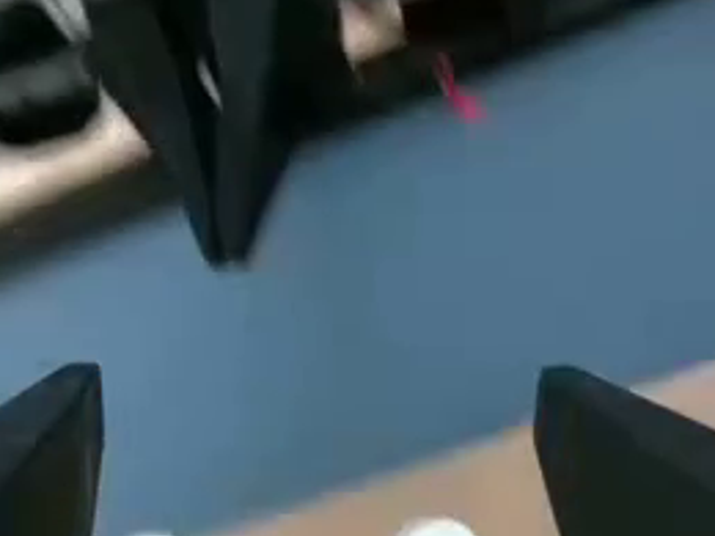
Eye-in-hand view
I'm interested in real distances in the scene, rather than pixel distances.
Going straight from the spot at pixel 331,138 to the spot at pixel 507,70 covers 5 in.
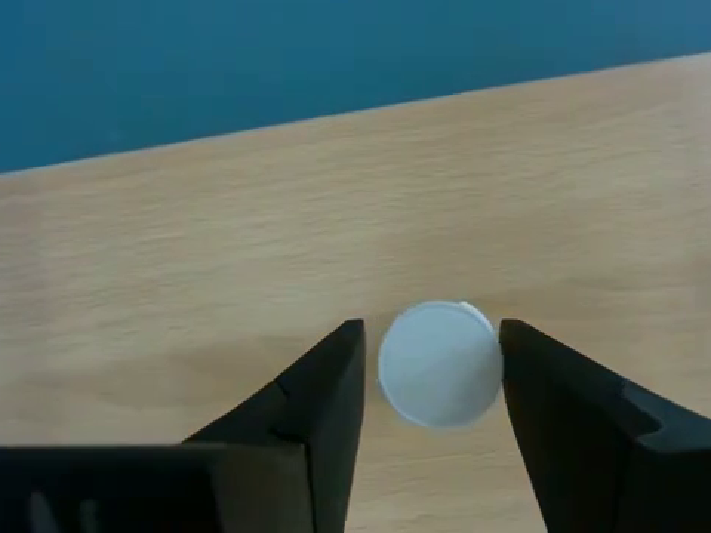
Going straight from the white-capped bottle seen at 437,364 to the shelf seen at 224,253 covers 4 in.
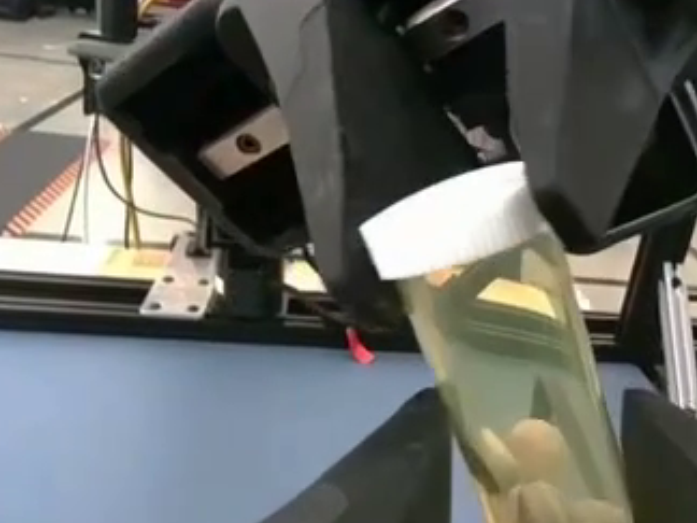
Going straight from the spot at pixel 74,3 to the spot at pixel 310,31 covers 216 in.
